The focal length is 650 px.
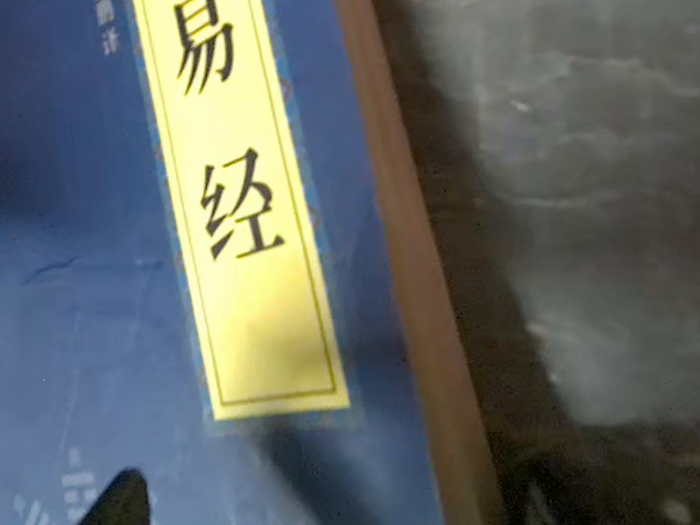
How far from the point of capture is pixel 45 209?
0.14 metres

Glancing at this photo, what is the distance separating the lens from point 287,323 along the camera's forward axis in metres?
0.10

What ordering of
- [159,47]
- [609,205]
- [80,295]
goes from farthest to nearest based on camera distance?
[80,295] > [159,47] > [609,205]

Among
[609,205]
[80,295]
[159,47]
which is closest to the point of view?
[609,205]

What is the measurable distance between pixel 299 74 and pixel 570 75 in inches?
1.54

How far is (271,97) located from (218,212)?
2.1cm

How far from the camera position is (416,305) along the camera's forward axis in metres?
0.10

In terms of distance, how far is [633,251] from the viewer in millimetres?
91

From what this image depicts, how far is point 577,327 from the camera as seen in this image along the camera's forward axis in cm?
9.7

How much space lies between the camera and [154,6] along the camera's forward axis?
11.3 cm

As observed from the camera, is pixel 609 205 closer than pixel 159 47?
Yes

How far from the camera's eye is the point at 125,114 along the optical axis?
12.1cm

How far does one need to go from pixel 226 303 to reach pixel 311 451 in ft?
0.09

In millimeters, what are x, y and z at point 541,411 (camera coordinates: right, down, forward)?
(28, 19, 102)

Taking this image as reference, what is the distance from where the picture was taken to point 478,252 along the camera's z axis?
10.3 cm

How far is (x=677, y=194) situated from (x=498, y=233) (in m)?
0.03

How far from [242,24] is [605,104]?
0.06m

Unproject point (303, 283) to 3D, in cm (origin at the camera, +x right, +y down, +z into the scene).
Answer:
(-0.7, 0.2, 10.2)

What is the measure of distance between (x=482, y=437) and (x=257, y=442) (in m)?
0.04

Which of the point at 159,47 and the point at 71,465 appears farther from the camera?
the point at 71,465

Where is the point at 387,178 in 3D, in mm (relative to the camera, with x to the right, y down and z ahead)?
(5, -12, 96)

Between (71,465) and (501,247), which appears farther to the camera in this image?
(71,465)

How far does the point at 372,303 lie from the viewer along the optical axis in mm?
96
